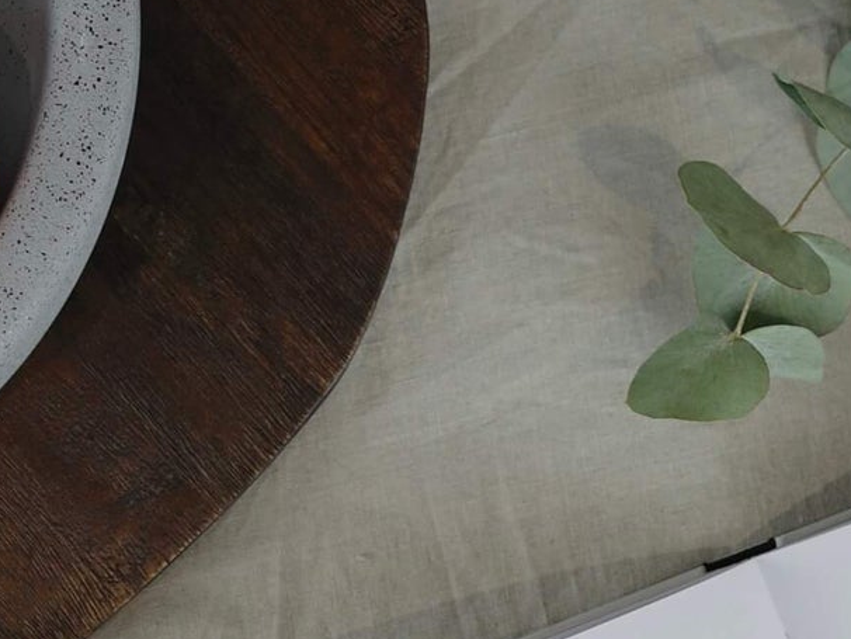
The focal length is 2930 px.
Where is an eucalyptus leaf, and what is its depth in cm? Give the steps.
Location: (751, 228)
Edges: (680, 169), (826, 292)
Size in the image = √((826 - 680)² + (292 - 169)²) = 191 px
Physical size ≈ 4.5 cm
Distance from the camera = focal length · physical size / size in the image = 2930 · 4.5 / 191 = 69.0 cm
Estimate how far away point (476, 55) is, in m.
0.74
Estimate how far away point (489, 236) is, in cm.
73.3
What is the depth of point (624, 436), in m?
0.73
